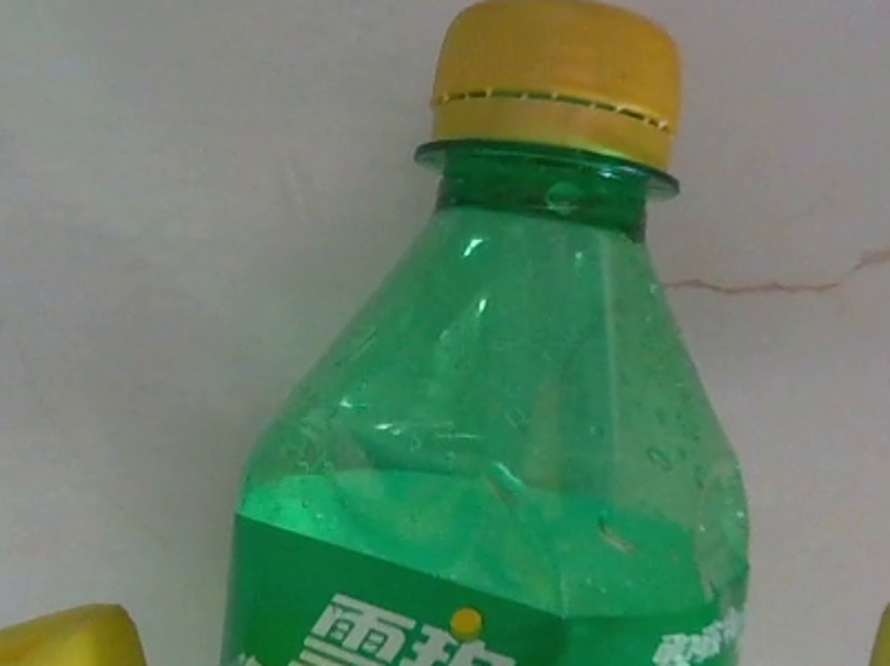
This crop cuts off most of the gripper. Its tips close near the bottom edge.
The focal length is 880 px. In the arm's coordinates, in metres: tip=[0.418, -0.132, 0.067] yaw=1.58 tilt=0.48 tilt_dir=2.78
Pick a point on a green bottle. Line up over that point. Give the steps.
Green bottle: at (491, 549)
Spot straight below the gripper: (506, 649)
Offset right in the image ≈ -0.003 m
Offset up in the image ≈ 0.014 m
Image right, in the arm's axes = (cos(yaw), sin(yaw)) = (cos(1.58), sin(1.58)) = (-0.009, 1.000)
Image up, in the arm's axes = (-sin(yaw), cos(yaw)) = (-1.000, -0.009)
Move = offset right × image right + offset up × image up = -0.003 × (-0.009, 1.000) + 0.014 × (-1.000, -0.009) = (-0.014, -0.003) m
Goal = tip + move = (0.418, -0.132) + (-0.014, -0.003) = (0.404, -0.135) m
Length of the move = √((-0.014)² + (-0.003)²) = 0.014 m
Lined up to begin with (within 0.02 m)? 0.014 < 0.02, so yes
